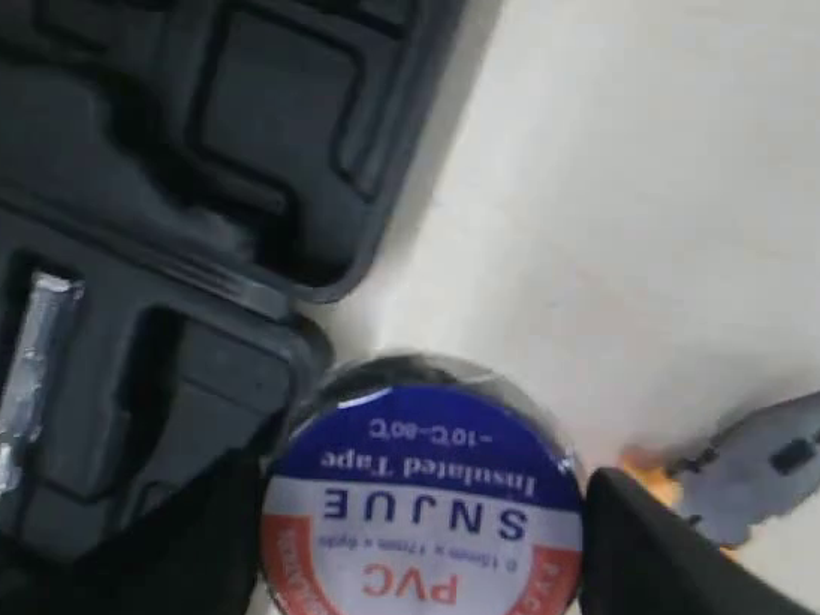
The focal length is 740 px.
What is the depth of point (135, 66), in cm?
18.7
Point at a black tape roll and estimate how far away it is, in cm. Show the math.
Location: (424, 518)
Endpoints: (261, 535), (582, 535)
Size in pixels = 582 - 261 = 321 px
Physical size ≈ 5.0 cm
Distance from the camera = focal length × physical size / size in pixels = 740 × 5.0 / 321 = 11.5 cm
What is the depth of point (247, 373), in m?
0.207
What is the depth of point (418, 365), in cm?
11.7
